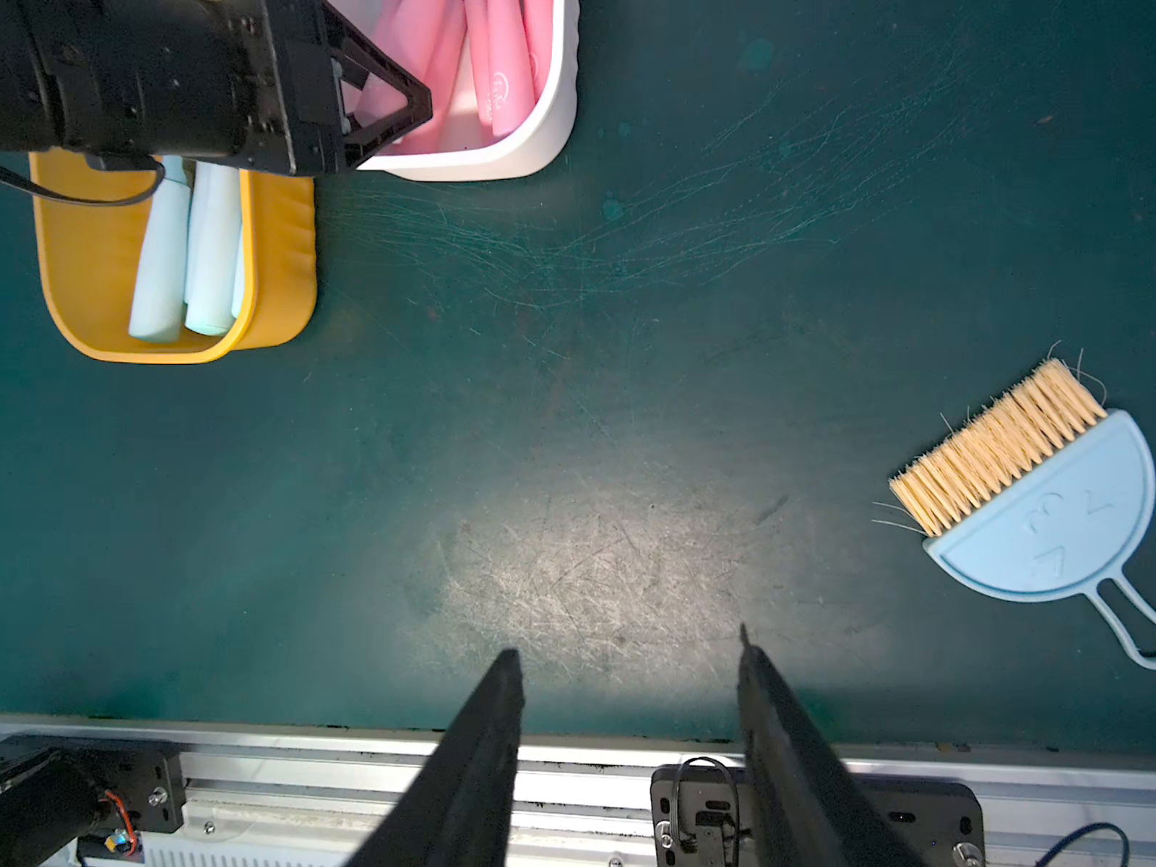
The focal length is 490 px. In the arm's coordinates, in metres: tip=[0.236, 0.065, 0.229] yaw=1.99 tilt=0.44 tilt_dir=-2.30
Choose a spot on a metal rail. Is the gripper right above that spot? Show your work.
Metal rail: at (301, 743)
Spot straight below the gripper: (688, 473)
Error right in the picture: about -0.305 m
Error up in the picture: about -0.219 m
Picture right, in the arm's axes = (cos(yaw), sin(yaw)) = (cos(1.99), sin(1.99)) = (-0.407, 0.913)
Picture up, in the arm's axes = (-sin(yaw), cos(yaw)) = (-0.913, -0.407)
Move = error right * picture right + error up * picture up = -0.305 * (-0.407, 0.913) + (-0.219) * (-0.913, -0.407) = (0.324, -0.189) m
Target = tip + move = (0.236, 0.065) + (0.324, -0.189) = (0.560, -0.124) m
Distance to move = sqrt(0.324^2 + (-0.189)^2) = 0.375 m
Lined up (within 0.02 m)? 0.375 >= 0.02, so no
